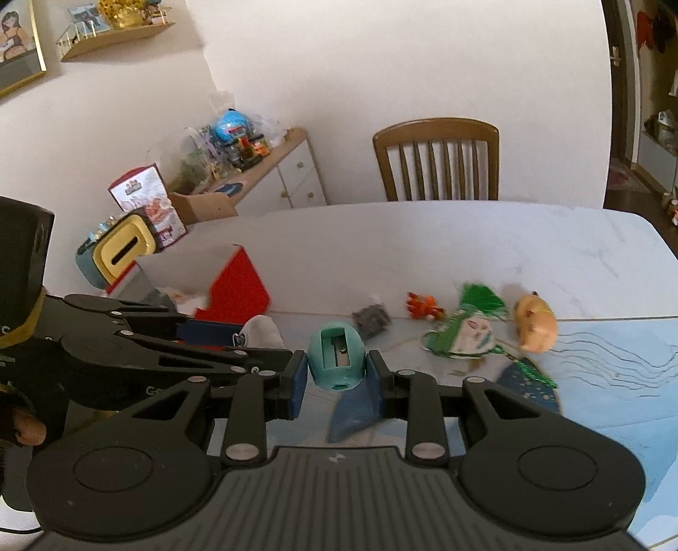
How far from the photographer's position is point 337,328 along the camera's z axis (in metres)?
0.148

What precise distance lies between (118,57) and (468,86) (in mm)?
1217

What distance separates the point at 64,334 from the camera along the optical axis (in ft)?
0.325

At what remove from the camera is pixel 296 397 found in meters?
0.098

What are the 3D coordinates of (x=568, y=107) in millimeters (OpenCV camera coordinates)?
(861, -648, 798)

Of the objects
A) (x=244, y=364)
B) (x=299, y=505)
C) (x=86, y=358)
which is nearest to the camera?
(x=299, y=505)

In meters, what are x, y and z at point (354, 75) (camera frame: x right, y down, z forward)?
(0.074, -0.766, 0.994)

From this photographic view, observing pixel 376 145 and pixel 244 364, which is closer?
pixel 244 364

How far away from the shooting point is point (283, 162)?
1041 millimetres

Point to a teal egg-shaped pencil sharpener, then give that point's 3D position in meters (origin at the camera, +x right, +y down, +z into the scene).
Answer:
(336,354), at (0.001, 0.033, 0.142)

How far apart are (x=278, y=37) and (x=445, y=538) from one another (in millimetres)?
1356

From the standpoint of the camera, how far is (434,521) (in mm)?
37

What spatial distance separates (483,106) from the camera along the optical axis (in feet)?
3.063

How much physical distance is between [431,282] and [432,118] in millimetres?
782

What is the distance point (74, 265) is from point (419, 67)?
127.0 cm

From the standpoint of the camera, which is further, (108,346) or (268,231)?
(268,231)

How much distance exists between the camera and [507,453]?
0.167 feet

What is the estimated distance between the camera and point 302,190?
117.4 centimetres
